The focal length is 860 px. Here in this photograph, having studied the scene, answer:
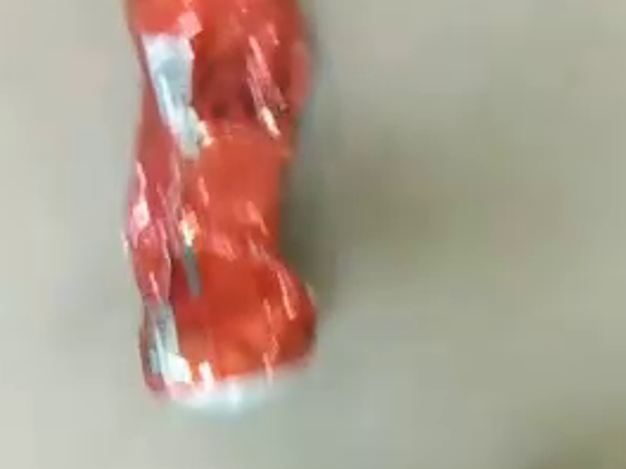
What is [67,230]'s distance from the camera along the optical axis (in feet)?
0.941

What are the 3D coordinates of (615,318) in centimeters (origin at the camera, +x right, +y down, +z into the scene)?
(10.5, 2.7, 28.6)

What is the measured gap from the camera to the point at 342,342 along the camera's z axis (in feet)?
0.951

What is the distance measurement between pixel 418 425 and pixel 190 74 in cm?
14.6

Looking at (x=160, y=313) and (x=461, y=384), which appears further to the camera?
(x=461, y=384)

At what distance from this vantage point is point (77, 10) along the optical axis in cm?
27.5

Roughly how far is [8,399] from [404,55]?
0.185 meters

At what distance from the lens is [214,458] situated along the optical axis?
0.299 m

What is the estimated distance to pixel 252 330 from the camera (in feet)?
0.807

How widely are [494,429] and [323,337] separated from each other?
0.069 metres

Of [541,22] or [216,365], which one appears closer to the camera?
[216,365]

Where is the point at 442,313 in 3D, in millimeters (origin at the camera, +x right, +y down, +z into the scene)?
(44, 26, 287)

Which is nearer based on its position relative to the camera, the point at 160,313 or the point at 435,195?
the point at 160,313

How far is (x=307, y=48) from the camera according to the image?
0.902 feet

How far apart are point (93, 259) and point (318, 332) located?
3.19 inches

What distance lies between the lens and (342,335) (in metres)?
0.290

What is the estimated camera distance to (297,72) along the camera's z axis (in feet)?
0.819
